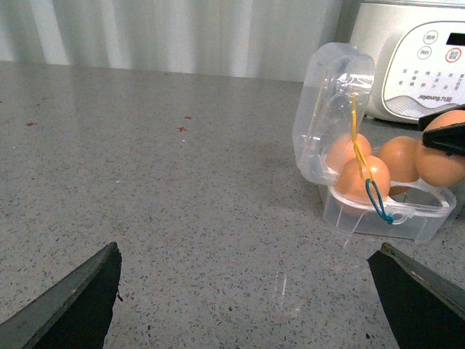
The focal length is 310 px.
The forward distance from the fingertips along the approach axis to the egg at pixel (397, 152) is 17.9 centimeters.
In the left-right direction, the egg at pixel (397, 152) is displaced from the claw by 15.4 centimeters to the right.
